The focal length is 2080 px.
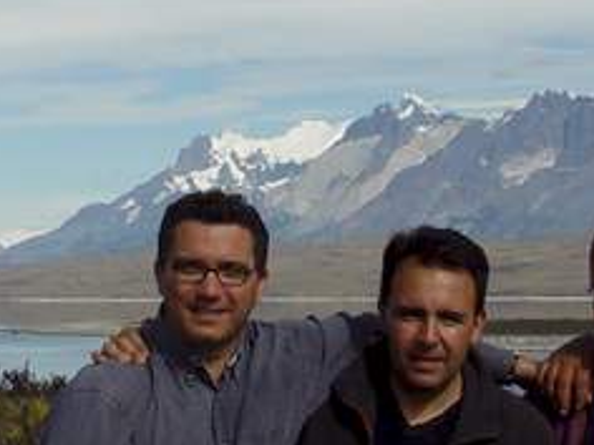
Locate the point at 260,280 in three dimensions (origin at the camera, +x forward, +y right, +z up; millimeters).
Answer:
(4238, -74, -118)

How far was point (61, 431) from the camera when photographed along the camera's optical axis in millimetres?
3928

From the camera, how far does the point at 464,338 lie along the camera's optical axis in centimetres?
401

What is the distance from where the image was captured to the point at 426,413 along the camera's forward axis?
407 cm

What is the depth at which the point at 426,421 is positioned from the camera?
4.07 metres

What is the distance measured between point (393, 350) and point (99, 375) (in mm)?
568

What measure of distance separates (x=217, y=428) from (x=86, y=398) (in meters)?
0.28

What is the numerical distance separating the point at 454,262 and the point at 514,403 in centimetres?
30

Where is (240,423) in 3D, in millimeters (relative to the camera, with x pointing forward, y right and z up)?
(4055, -110, -392)

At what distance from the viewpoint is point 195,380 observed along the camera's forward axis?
13.5 feet

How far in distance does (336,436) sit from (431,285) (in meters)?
0.35

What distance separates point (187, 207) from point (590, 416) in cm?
91

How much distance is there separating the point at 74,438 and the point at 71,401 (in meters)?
0.07

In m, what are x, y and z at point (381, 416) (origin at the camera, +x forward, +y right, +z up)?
(4.08, 0.16, -0.38)

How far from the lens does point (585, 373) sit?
4.18 meters

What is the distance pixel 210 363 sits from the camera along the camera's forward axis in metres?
4.12

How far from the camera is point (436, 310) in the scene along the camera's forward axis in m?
4.00

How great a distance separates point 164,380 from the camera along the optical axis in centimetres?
405
